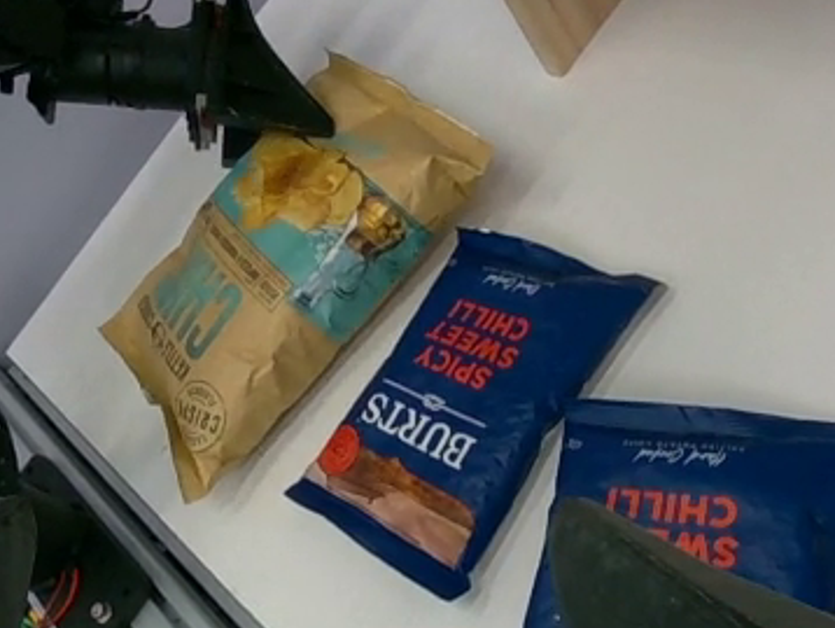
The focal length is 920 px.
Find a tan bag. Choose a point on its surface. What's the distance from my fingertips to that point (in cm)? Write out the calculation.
Where the fingertips would meet: pixel (287, 512), depth ≈ 14.9 cm
Tan bag: pixel (313, 229), depth ≈ 56.0 cm
Ahead = object depth − fingertip depth = 56.0 − 14.9 = 41.1 cm
Right of the fingertips ≈ 1.1 cm
Down from the fingertips ≈ -11.9 cm
Distance = √(ahead² + right² + down²) = √(41.1² + 1.1² + (-11.9)²) = 42.8 cm
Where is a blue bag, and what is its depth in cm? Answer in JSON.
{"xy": [747, 493], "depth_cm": 37.3}
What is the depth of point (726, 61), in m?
0.514
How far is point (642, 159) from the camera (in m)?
0.518
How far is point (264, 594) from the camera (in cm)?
53.7
